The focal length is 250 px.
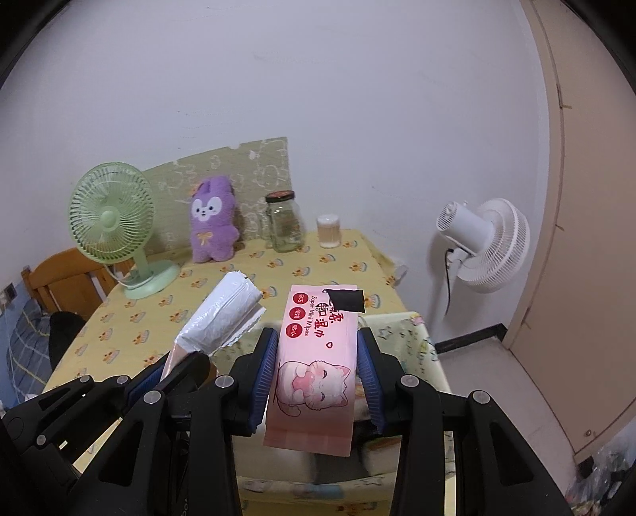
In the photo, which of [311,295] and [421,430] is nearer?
[421,430]

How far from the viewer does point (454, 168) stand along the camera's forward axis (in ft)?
2.112

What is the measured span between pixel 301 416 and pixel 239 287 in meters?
0.083

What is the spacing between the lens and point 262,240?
688 millimetres

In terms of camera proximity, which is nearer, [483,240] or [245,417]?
[245,417]

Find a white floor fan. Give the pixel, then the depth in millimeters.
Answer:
[485, 242], 556 millimeters

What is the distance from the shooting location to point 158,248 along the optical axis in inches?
26.81

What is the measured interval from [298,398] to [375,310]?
30.0cm

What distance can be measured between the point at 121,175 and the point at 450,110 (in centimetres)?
88.3

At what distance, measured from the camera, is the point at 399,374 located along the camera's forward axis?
0.084m

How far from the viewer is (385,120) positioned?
568 mm

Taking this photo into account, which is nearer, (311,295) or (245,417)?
(245,417)

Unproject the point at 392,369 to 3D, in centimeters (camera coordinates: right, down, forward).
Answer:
(3.0, 3.7, 8.7)

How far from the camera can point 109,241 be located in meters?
0.371

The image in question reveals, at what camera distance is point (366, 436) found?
16.3 centimetres

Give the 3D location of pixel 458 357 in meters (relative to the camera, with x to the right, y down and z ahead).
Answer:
(0.749, 0.442, 1.075)

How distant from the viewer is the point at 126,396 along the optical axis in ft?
0.259

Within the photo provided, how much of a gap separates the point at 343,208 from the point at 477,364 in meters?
1.055
